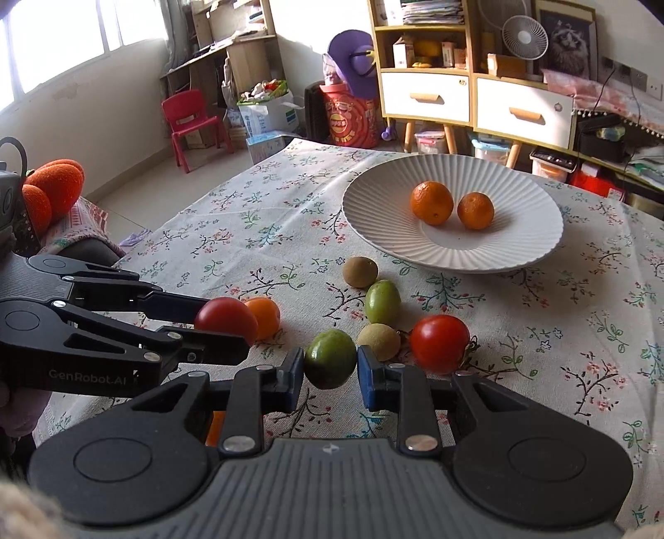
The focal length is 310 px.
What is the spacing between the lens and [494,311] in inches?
7.88

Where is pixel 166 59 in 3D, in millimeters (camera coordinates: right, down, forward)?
(-1258, -1726, 1673)

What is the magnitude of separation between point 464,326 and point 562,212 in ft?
0.795

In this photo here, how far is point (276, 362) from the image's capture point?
20.7 cm

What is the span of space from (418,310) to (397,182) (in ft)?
0.512

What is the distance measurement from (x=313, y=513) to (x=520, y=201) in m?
0.313

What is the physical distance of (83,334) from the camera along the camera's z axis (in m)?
0.091

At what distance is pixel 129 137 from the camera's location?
176.1 centimetres

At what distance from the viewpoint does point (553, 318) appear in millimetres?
184

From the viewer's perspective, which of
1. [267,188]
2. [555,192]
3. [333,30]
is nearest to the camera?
[555,192]

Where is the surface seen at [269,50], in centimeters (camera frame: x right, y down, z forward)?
(-36.1, -139.5, 144.8)

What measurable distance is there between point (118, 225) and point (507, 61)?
5.883 ft

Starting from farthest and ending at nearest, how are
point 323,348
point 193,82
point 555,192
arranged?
point 193,82
point 555,192
point 323,348

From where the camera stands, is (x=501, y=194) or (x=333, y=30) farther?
(x=333, y=30)

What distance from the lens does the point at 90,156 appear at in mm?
1586

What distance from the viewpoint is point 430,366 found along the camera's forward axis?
171mm

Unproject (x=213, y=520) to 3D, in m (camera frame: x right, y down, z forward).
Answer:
(-0.017, 0.035, 0.033)

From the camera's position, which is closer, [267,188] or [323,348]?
[323,348]

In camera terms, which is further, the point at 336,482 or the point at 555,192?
the point at 555,192

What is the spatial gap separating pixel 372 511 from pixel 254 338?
5.83 inches

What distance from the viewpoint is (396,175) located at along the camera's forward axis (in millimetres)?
315

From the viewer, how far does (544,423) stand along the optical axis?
0.051 m
